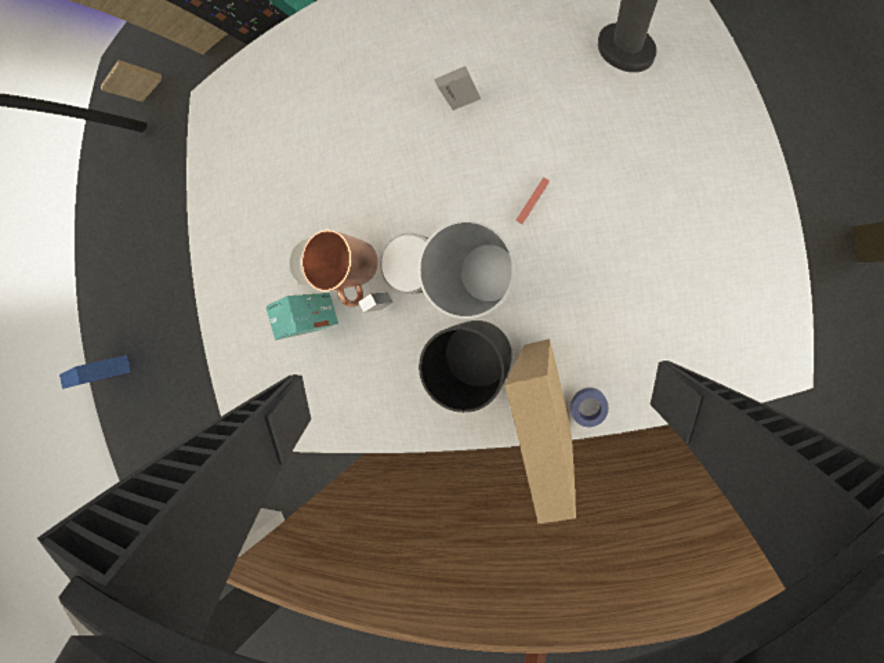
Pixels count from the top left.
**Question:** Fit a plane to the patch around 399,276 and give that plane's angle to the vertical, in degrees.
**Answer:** 90 deg

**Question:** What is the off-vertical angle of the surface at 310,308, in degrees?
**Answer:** 0 deg

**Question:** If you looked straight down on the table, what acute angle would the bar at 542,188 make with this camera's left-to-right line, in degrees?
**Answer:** 57 deg

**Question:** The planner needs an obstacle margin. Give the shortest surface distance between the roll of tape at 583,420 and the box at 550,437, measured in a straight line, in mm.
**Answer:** 7 millimetres

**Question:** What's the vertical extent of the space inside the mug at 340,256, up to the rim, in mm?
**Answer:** 79 millimetres

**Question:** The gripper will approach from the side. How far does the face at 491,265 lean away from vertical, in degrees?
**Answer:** 90 deg

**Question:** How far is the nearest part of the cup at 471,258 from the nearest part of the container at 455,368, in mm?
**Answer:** 16 millimetres

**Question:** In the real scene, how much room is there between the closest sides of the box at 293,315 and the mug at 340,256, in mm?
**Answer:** 30 millimetres

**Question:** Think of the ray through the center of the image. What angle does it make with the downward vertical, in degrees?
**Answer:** 19 deg

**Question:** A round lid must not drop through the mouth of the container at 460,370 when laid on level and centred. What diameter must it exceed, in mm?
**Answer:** 96 millimetres

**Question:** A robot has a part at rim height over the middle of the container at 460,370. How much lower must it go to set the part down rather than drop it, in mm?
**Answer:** 94 millimetres

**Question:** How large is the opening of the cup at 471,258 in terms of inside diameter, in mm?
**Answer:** 94 millimetres

